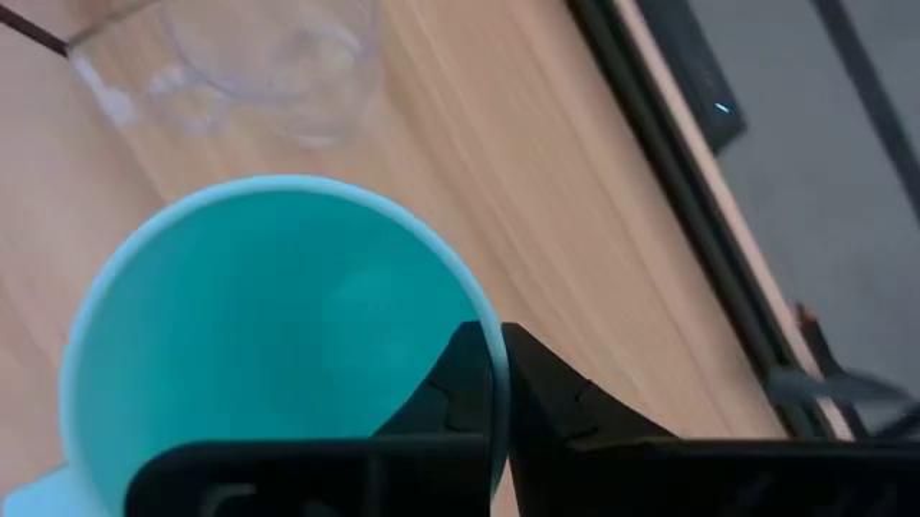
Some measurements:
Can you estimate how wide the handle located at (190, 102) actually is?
3.0cm.
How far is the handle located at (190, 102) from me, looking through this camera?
25.3cm.
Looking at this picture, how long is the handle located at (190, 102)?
4.3cm.
